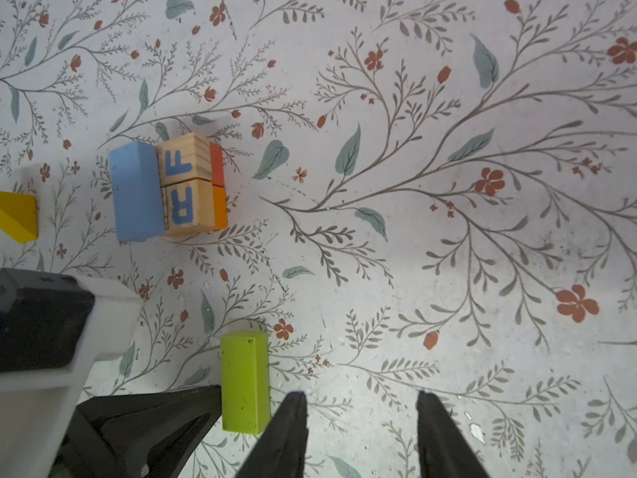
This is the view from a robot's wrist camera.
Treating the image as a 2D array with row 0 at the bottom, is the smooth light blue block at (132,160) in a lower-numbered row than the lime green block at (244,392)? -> No
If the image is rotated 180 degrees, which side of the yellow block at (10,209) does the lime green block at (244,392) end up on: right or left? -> Left
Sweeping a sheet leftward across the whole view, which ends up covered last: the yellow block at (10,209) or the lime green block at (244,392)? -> The yellow block
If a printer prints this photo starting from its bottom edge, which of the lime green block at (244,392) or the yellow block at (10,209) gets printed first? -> The lime green block
